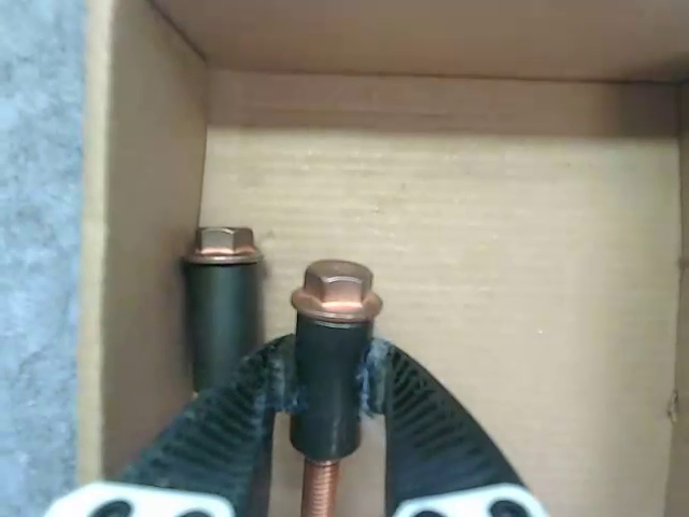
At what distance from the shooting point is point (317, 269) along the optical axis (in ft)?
0.372

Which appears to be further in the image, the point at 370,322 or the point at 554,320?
the point at 554,320

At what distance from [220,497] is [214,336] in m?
0.053

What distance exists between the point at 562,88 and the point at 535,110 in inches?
0.40

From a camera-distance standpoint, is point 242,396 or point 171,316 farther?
point 171,316

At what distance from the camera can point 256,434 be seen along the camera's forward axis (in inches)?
3.63

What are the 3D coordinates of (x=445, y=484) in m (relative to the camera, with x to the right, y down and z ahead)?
(0.015, 0.037, 0.081)

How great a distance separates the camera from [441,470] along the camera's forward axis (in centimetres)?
8.4

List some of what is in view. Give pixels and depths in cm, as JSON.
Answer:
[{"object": "cardboard box", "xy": [451, 215], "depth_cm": 14.4}]

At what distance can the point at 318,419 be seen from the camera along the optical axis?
11.3 centimetres

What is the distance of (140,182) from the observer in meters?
0.103

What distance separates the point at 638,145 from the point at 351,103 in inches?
3.37

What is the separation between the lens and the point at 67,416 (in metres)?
0.143

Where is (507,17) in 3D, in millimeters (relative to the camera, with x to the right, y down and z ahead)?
(33, -53, 106)

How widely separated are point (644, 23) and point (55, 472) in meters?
0.194

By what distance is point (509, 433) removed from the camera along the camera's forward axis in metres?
0.145

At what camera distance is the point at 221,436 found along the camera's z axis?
0.090m

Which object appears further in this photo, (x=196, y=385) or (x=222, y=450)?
(x=196, y=385)
